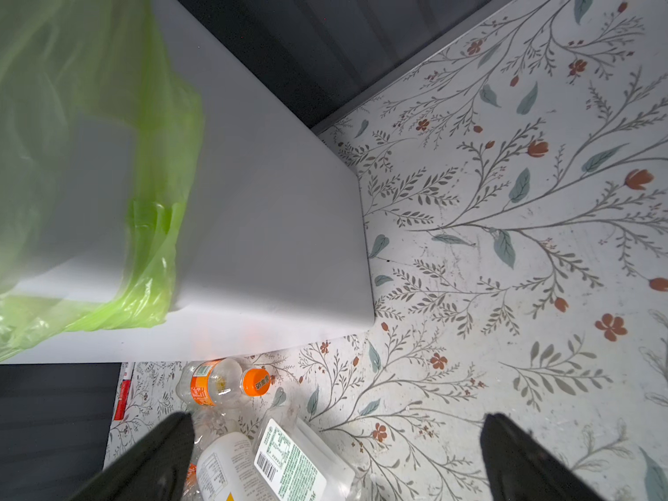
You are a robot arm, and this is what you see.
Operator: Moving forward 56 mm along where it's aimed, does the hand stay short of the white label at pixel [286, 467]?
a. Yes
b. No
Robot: a
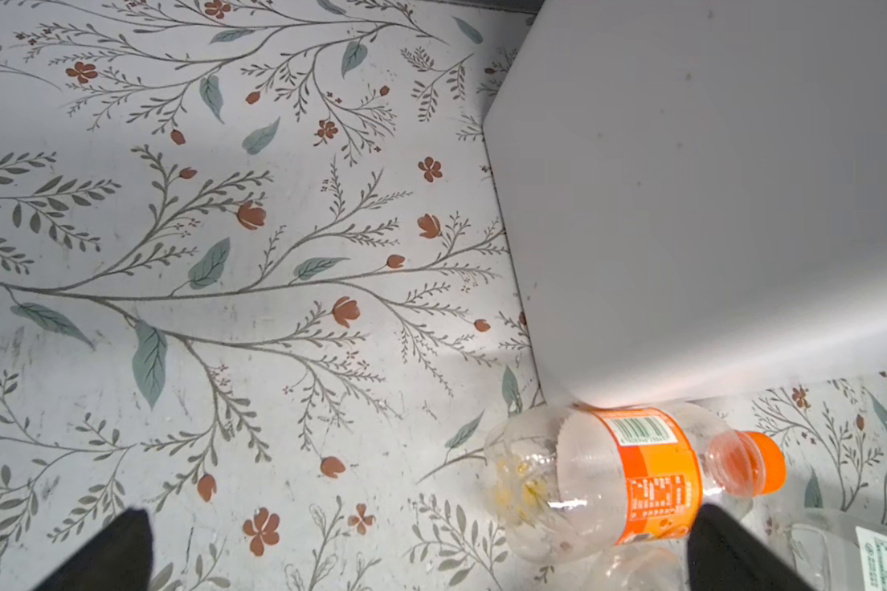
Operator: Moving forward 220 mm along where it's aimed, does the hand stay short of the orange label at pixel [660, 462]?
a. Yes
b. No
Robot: b
